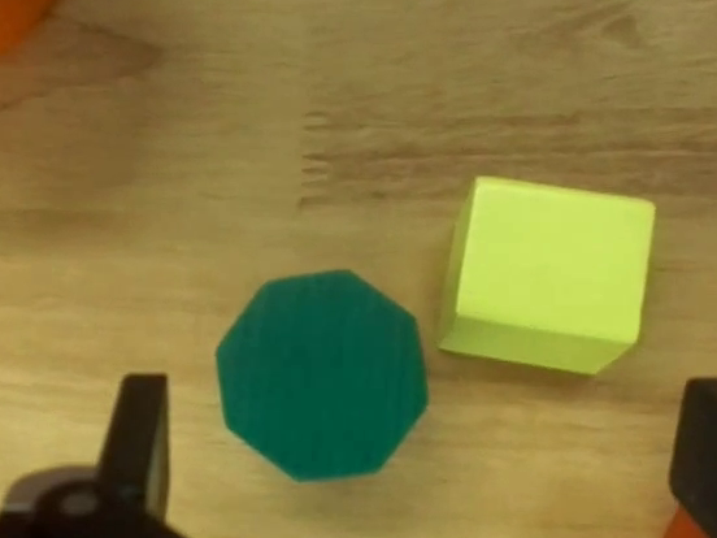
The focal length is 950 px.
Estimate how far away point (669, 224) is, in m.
0.207
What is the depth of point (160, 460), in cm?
13.7
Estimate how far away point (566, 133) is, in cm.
21.0
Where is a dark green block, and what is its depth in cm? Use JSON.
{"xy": [317, 355], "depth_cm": 17.1}
